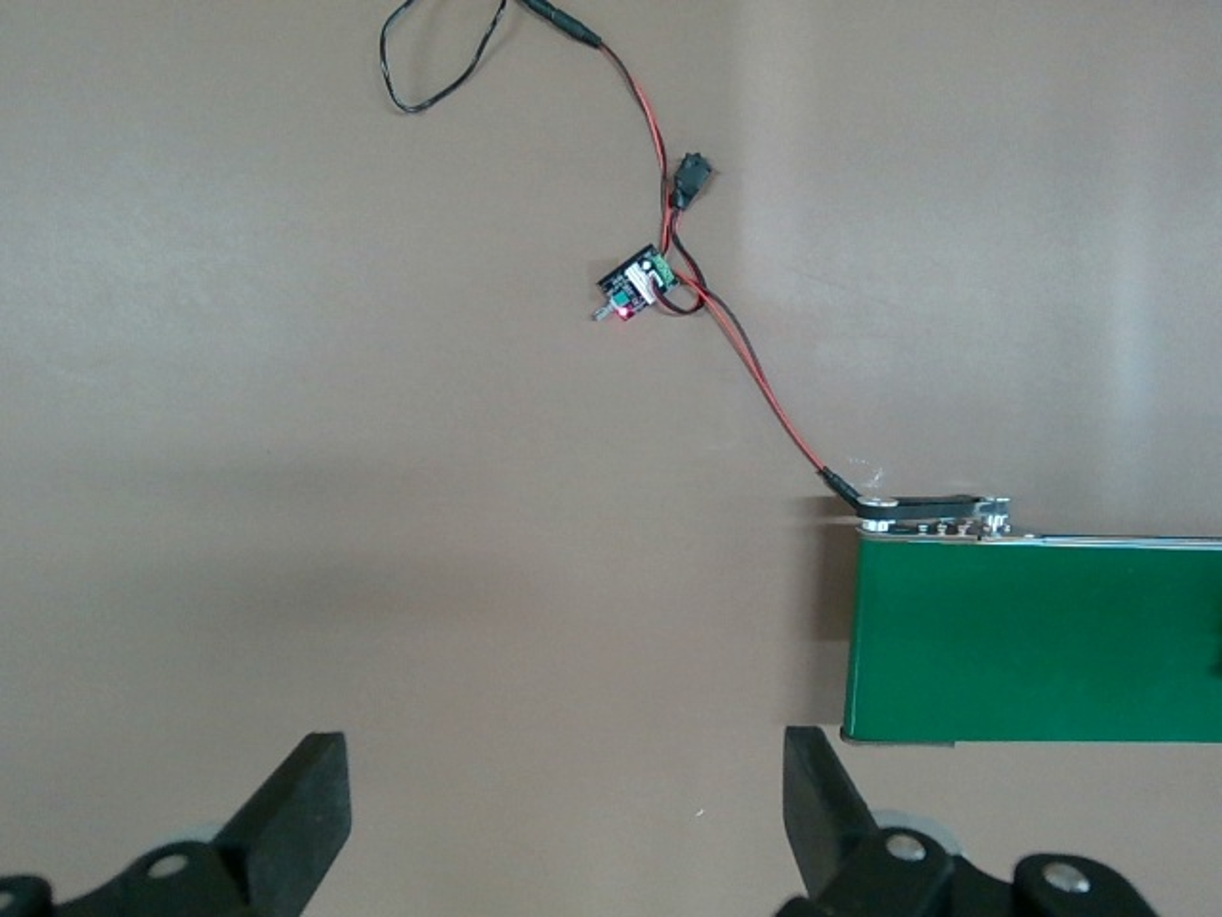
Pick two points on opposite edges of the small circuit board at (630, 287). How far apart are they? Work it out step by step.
Real span ≈ 6.6 cm
Edges: (592, 315), (665, 263)
Span in pixels = √((665 - 592)² + (315 - 263)²) = 90 px
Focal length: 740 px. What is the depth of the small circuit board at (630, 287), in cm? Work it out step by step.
Distance from the camera = focal length × real span / span in pixels = 740 × 6.6 / 90 = 54.3 cm
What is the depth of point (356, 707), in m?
0.589
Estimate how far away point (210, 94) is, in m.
0.521
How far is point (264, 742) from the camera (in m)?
0.590
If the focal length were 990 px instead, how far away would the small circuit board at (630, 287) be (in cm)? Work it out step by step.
Distance from the camera = focal length × real span / span in pixels = 990 × 6.6 / 90 = 72.6 cm
